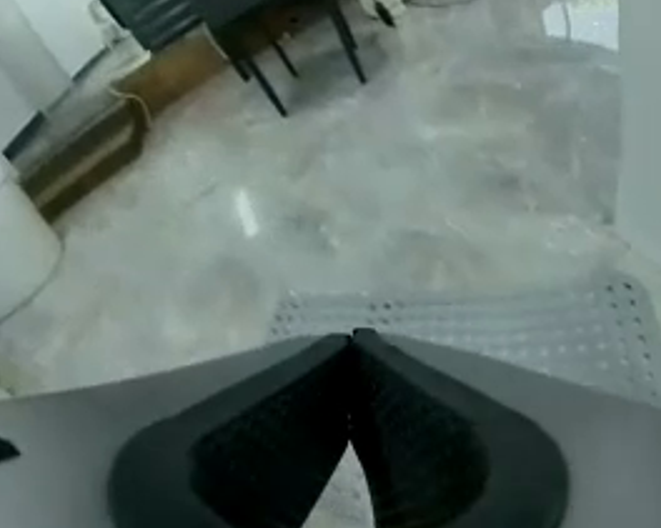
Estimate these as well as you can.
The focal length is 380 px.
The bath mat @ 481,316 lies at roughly 591 millimetres from the camera.
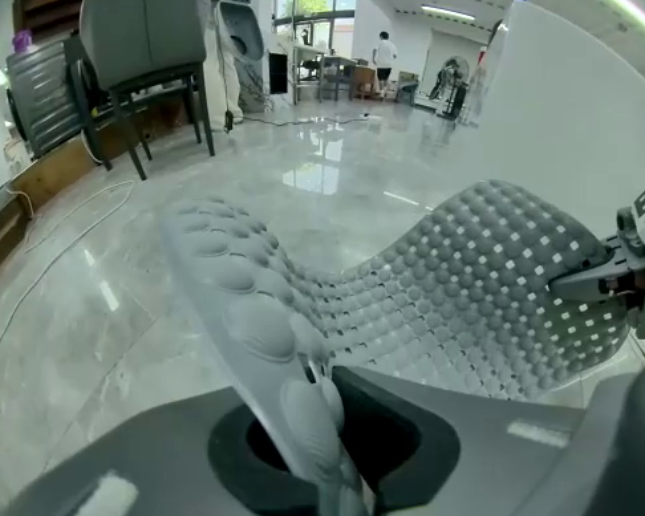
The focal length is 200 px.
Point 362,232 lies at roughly 444 millimetres from the camera.
